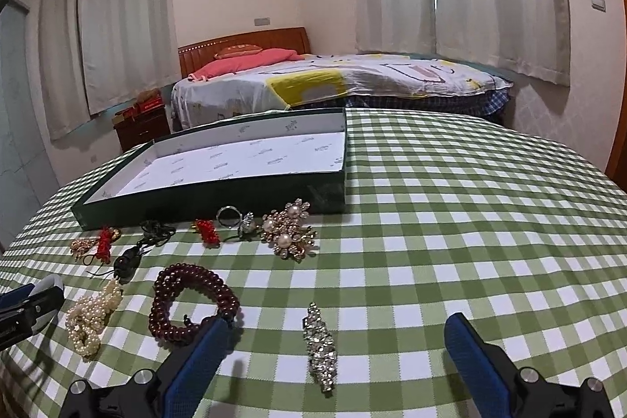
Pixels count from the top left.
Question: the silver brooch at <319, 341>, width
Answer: Around 1.3 cm across.

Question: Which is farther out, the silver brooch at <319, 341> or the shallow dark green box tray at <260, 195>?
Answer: That's the shallow dark green box tray.

